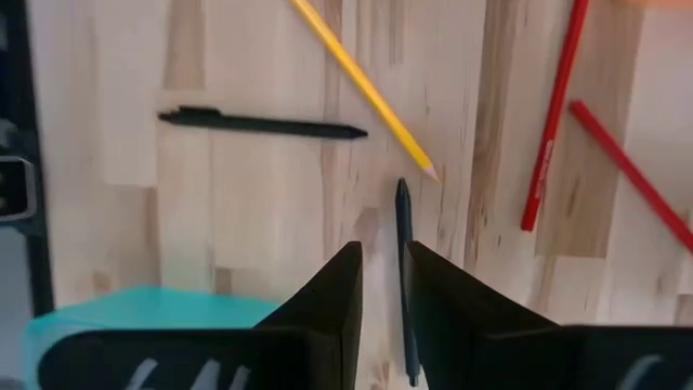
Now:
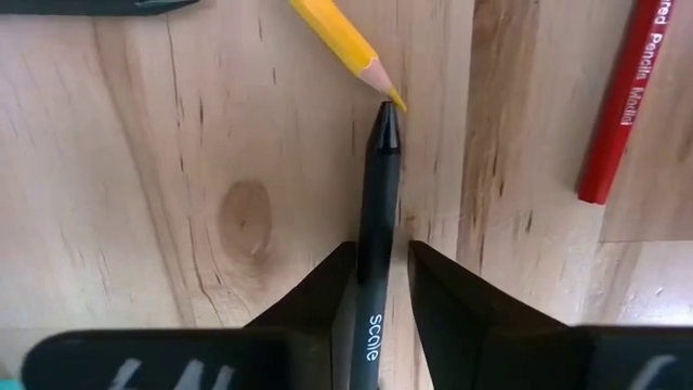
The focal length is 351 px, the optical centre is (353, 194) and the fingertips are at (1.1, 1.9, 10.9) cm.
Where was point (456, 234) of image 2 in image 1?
[464, 243]
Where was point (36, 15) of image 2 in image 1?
[300, 137]
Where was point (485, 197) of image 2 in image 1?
[478, 225]
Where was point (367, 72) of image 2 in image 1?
[428, 170]
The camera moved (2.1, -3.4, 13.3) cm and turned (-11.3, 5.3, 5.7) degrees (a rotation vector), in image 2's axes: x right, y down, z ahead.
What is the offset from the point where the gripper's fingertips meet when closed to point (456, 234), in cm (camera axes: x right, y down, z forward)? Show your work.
In image 1: (464, 243)
Lens distortion: small
With the camera's turn undone = (464, 243) rotated by (11.3, -5.3, -5.7) degrees = (429, 164)
Shift in y = 164 − 234 = -70 px
Pixels from centre = 164 − 194 = -30 px
Depth = (focal length × move down − pixels from centre × move ahead) / shift = (351 × (-3.4) − (-30) × 13.3) / (-70) = (-1193.4 − (-399)) / (-70) = -794.4 / (-70) = 11.3 cm
Right of the camera = (x − centre x) × depth / focal length = (456 − 353) × 11.3 / 351 = 3.3 cm
Down from the camera = (y − centre y) × depth / focal length = (234 − 194) × 11.3 / 351 = 1.3 cm
From the fingertips = (right, down, depth) − fingertips = (3.3, 1.3, 11.3) − (1.1, 1.9, 10.9) = (2.2, -0.6, 0.4) cm
Is that point where the fingertips would close? maybe
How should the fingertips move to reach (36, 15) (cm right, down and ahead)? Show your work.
In image 1: (300, 137)
Lens distortion: small
With the camera's turn undone = (300, 137) rotated by (11.3, -5.3, -5.7) degrees = (253, 69)
Shift in x = 253 − 36 = 217 px
Pixels from centre = 253 − 353 = -100 px
Depth = (focal length × move right − pixels from centre × move ahead) / shift = (351 × 2.1 − (-100) × 13.3) / 217 = (737.1 − (-1330)) / 217 = 2067.1 / 217 = 9.5 cm
Right of the camera = (x − centre x) × depth / focal length = (36 − 353) × 9.5 / 351 = -8.6 cm
Down from the camera = (y − centre y) × depth / focal length = (15 − 194) × 9.5 / 351 = -4.8 cm
From the fingertips = (right, down, depth) − fingertips = (-8.6, -4.8, 9.5) − (1.1, 1.9, 10.9) = (-9.7, -6.7, -1.4) cm
Is that point where the fingertips would close? no
